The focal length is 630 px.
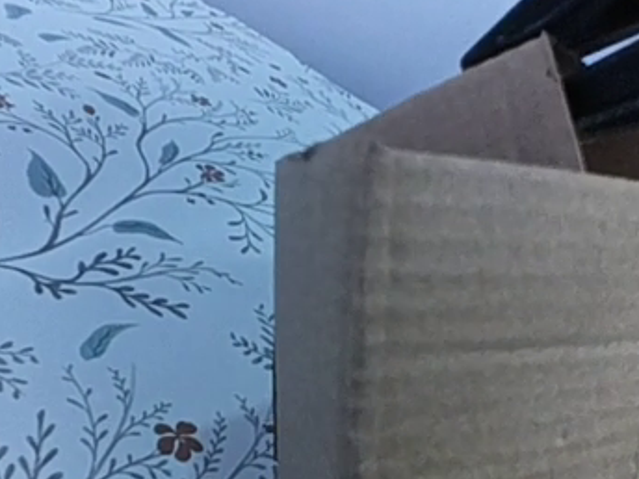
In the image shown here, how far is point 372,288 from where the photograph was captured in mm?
68

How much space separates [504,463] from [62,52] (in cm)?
33.6

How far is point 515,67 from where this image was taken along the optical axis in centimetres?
9.8

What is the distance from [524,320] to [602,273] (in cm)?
1.4

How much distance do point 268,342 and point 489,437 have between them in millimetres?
149

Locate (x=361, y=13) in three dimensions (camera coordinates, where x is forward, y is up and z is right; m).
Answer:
(0.609, 0.227, 0.038)

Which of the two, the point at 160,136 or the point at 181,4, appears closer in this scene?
the point at 160,136

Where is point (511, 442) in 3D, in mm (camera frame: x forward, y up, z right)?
(75, -26, 24)

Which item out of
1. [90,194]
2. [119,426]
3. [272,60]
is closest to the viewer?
[119,426]

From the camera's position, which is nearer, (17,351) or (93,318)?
(17,351)

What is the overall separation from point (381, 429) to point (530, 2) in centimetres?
7.7

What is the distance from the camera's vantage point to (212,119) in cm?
35.6

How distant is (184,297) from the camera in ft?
0.701

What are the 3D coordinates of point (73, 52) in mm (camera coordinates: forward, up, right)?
(339, 109, -142)

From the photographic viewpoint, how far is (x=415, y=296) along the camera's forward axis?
2.72 inches

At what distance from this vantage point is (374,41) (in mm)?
611

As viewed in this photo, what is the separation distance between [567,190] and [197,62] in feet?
1.283

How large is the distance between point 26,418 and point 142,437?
0.031m

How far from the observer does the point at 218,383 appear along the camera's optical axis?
0.188m

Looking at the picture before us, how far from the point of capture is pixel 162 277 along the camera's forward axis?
0.217m

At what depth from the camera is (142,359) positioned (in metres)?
0.179

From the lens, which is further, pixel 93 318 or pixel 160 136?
pixel 160 136

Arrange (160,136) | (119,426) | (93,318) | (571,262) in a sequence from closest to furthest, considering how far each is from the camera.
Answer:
(571,262)
(119,426)
(93,318)
(160,136)
